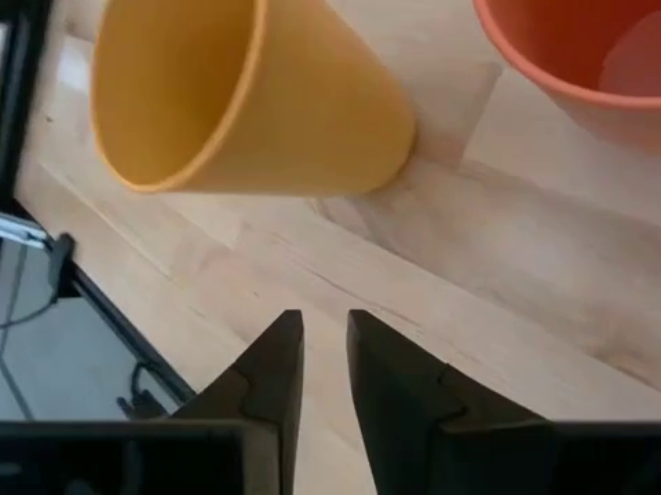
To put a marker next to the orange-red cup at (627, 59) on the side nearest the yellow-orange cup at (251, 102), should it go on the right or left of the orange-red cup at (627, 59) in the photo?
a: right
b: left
b
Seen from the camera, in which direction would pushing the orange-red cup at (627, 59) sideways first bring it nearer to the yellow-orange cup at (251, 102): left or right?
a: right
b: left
b
